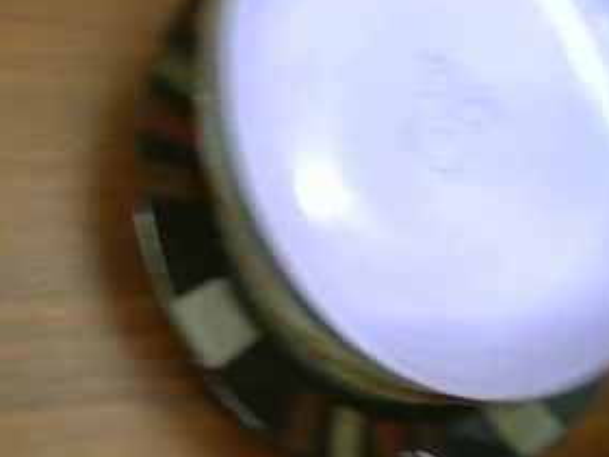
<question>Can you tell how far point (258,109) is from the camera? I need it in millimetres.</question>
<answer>About 272 millimetres.</answer>
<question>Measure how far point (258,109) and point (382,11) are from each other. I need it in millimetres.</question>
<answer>About 64 millimetres.</answer>
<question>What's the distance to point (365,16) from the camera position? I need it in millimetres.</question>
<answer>About 301 millimetres.</answer>
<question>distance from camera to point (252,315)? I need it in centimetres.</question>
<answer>About 29.1 centimetres.</answer>
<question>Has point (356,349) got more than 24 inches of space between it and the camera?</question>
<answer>No.</answer>
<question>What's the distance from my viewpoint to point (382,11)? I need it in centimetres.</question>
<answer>About 30.5 centimetres.</answer>
